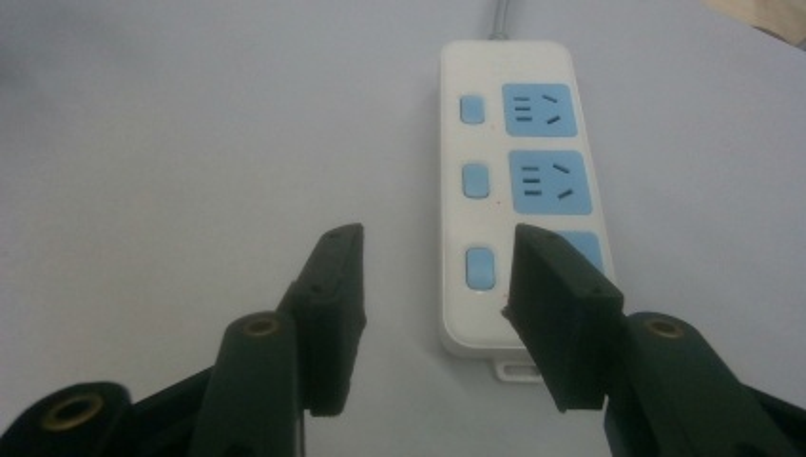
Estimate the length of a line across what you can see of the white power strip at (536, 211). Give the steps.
True size: about 7.0 cm
Edges: (441, 211), (601, 211)
Apparent size = 601 - 441 = 160 px
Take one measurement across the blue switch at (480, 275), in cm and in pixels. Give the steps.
True size: about 1.8 cm
Edges: (480, 248), (480, 290)
Apparent size = 290 - 248 = 42 px
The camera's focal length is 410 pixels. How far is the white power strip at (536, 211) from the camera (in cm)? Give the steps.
Distance = focal length * true size / apparent size = 410 * 7.0 / 160 = 17.9 cm
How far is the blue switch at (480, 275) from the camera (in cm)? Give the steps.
Distance = focal length * true size / apparent size = 410 * 1.8 / 42 = 17.6 cm
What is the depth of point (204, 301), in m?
0.20
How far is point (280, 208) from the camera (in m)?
0.22
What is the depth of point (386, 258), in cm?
20.6
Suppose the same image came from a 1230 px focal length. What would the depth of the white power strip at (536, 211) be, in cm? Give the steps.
Distance = focal length * true size / apparent size = 1230 * 7.0 / 160 = 53.8 cm
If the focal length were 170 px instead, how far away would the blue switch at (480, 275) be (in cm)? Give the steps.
Distance = focal length * true size / apparent size = 170 * 1.8 / 42 = 7.3 cm
